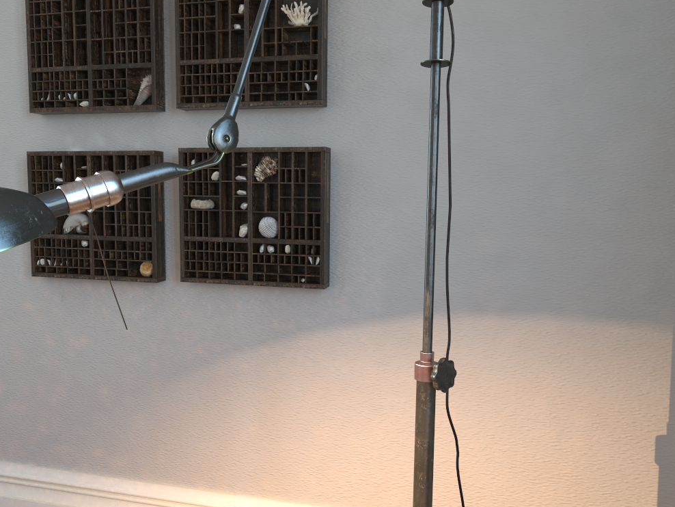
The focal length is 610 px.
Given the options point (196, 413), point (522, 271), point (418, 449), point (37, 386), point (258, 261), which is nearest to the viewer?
point (418, 449)

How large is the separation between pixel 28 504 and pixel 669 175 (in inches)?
89.2

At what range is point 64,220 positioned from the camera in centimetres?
202

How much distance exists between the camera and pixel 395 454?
181 cm

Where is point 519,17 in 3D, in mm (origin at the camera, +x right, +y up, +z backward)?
(501, 649, -1668)

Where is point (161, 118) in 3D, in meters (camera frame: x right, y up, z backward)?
(-0.57, 0.43, -1.94)

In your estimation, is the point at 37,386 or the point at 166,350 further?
the point at 37,386

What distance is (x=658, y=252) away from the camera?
1.61 meters

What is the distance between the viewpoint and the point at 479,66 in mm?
1700

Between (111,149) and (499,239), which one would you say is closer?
(499,239)

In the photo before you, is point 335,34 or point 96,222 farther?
point 96,222

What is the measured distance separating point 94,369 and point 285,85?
1.14 m

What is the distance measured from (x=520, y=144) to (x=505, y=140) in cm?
4

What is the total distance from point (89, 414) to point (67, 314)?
1.15 ft

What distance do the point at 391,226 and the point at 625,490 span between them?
965 mm

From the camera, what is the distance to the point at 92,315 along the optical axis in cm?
204

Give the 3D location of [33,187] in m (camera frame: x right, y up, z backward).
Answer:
(-1.01, 0.22, -1.99)

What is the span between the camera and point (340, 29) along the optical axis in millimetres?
1790

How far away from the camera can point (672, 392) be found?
162 centimetres

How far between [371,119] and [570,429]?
1040 mm

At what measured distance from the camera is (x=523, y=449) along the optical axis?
172cm

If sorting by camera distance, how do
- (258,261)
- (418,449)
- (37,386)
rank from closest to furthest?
(418,449) → (258,261) → (37,386)

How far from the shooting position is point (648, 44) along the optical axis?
1.59 meters
